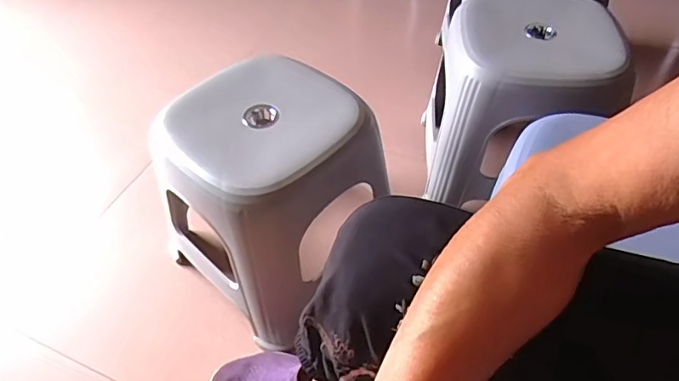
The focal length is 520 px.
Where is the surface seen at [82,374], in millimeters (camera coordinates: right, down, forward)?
(-378, 271, 763)

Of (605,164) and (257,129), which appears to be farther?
(257,129)

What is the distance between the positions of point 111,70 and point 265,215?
1816 mm

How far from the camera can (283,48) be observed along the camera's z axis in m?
1.993

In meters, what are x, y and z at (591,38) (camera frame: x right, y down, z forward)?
(0.385, -0.232, 0.790)

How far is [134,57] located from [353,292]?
2.091 m

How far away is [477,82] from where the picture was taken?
0.752 meters

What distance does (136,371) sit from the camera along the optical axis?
79.1cm

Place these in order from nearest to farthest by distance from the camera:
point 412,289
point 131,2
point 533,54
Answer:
point 412,289
point 533,54
point 131,2

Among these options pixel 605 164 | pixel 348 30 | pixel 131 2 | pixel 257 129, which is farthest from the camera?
pixel 131 2

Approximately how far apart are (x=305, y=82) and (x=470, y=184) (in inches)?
13.59

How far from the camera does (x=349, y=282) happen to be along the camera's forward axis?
1.120 ft

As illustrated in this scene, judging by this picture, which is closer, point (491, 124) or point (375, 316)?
point (375, 316)

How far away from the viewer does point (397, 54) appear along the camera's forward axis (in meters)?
1.749

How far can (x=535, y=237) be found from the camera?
10.60 inches

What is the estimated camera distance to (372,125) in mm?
716

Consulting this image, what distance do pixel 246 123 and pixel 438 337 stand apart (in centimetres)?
51.0

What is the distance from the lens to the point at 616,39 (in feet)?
2.559

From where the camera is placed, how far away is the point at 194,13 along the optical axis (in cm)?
207.1

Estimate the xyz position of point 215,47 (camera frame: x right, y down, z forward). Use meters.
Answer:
(-0.503, -0.583, 2.108)

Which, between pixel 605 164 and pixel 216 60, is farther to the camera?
pixel 216 60

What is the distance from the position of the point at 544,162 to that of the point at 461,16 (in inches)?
22.94

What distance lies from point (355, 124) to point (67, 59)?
5.984ft
